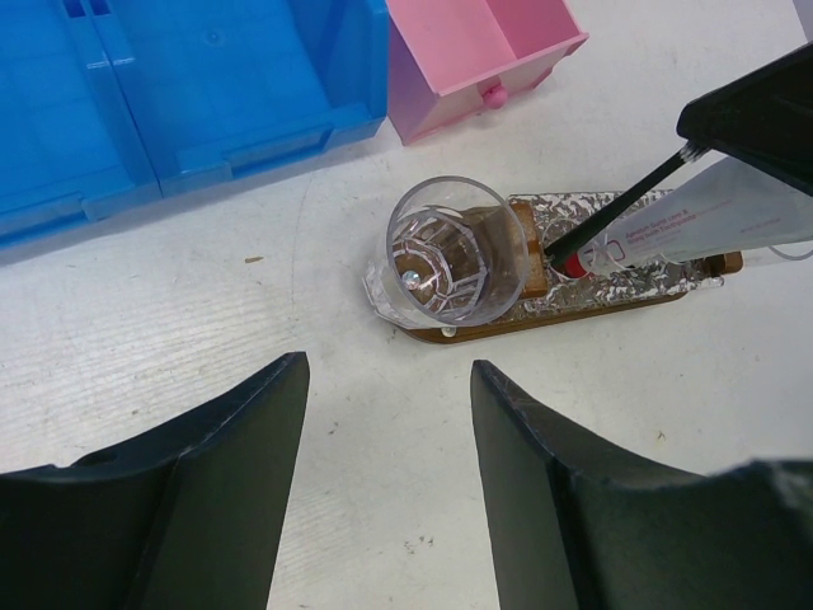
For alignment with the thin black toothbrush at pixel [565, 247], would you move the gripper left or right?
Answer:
Right.
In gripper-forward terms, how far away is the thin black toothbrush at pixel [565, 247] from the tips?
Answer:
14.6 centimeters.
